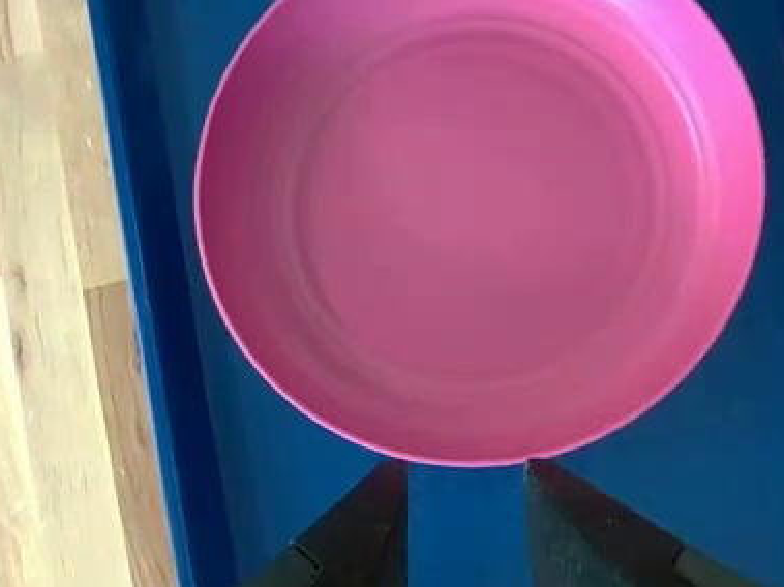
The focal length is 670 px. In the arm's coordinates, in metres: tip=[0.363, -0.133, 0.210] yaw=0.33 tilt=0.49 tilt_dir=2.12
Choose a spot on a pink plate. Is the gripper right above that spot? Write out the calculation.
Pink plate: at (483, 162)
Spot straight below the gripper: (487, 473)
Offset right in the image ≈ 0.000 m
Offset up in the image ≈ 0.155 m
Image right, in the arm's axes = (cos(yaw), sin(yaw)) = (cos(0.33), sin(0.33)) = (0.946, 0.324)
Image up, in the arm's axes = (-sin(yaw), cos(yaw)) = (-0.324, 0.946)
Move = offset right · image right + offset up · image up = 0.000 · (0.946, 0.324) + 0.155 · (-0.324, 0.946) = (-0.050, 0.147) m
Goal = tip + move = (0.363, -0.133) + (-0.050, 0.147) = (0.313, 0.014) m
Length of the move = √((-0.050)² + 0.147²) = 0.155 m
Lined up (within 0.02 m)? 0.155 ≥ 0.02, so no
